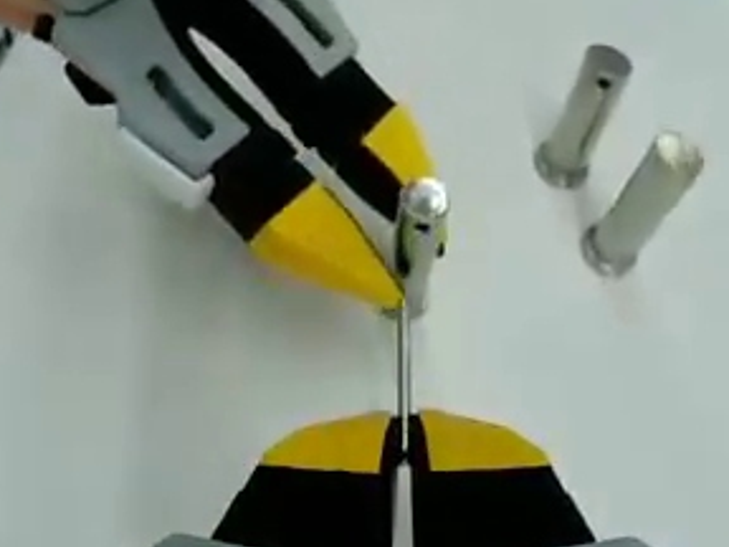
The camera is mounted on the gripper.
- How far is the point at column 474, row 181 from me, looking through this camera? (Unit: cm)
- The point at column 474, row 181 sits about 22 centimeters away.
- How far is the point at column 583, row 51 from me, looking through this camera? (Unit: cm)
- The point at column 583, row 51 sits about 27 centimeters away.
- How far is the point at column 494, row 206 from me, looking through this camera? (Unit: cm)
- The point at column 494, row 206 sits about 22 centimeters away.
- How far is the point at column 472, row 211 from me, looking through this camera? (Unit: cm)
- The point at column 472, row 211 sits about 21 centimeters away.
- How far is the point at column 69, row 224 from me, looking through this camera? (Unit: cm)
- The point at column 69, row 224 sits about 20 centimeters away.
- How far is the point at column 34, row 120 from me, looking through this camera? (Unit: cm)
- The point at column 34, row 120 sits about 23 centimeters away.
